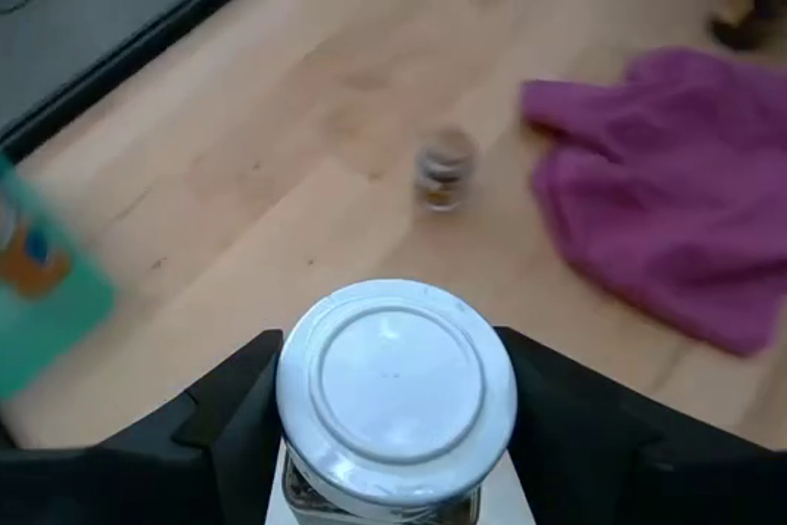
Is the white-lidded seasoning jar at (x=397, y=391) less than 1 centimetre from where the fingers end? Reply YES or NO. NO.
